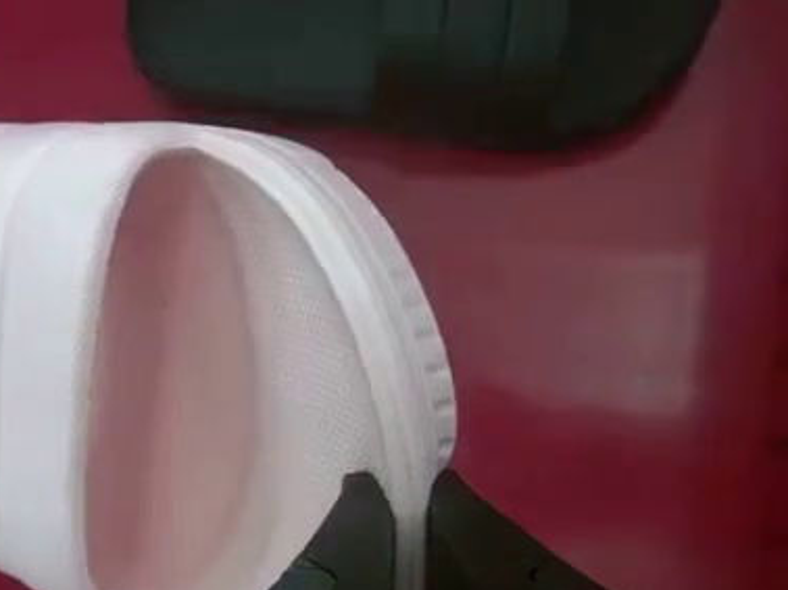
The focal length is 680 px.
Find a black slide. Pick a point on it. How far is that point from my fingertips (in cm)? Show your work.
Where the fingertips would meet: pixel (406, 494), depth ≈ 10.9 cm
Black slide: pixel (507, 74), depth ≈ 24.5 cm
Forward = object depth - fingertip depth = 24.5 - 10.9 = 13.6 cm
Right of the fingertips ≈ 5.0 cm
Down from the fingertips ≈ -13.0 cm
Straight-line distance = √(forward² + right² + down²) = √(13.6² + 5.0² + (-13.0)²) = 19.5 cm
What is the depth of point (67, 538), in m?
0.110
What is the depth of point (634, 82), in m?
0.252
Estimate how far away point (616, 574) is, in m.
0.259
